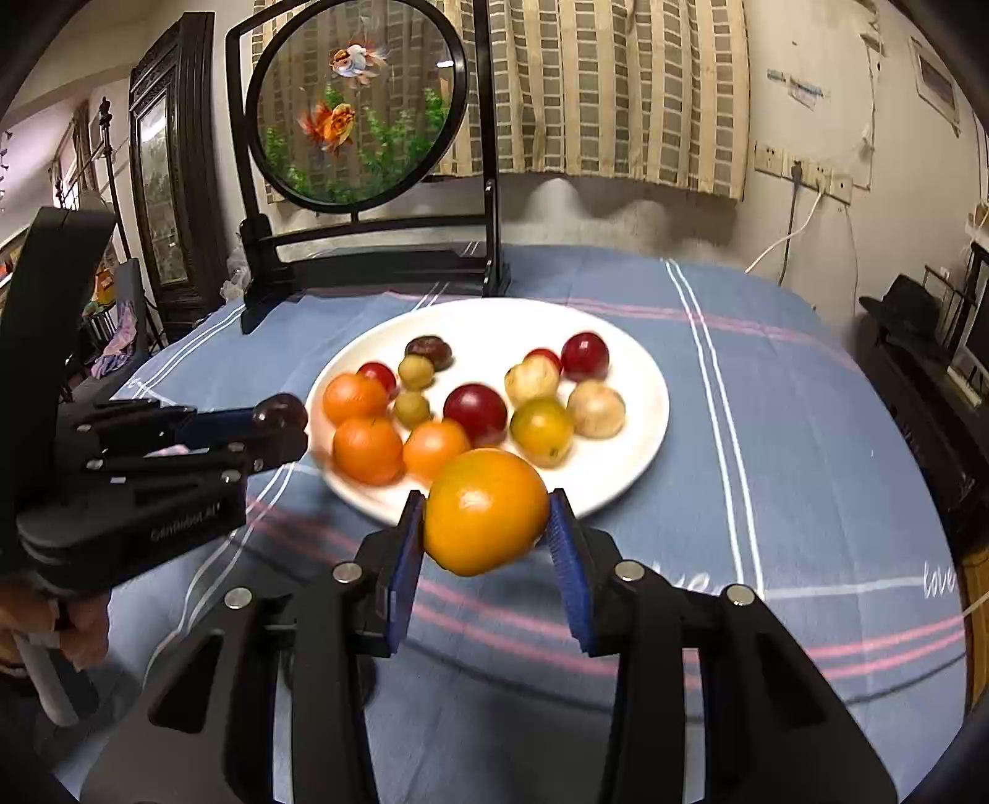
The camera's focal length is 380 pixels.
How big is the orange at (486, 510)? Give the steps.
Real size ≈ 3.8 cm
Opposite edges: (486, 448), (486, 572)
Size in the image = 572 - 448 = 124 px
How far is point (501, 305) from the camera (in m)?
0.353
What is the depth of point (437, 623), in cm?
16.2
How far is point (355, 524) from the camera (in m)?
0.209
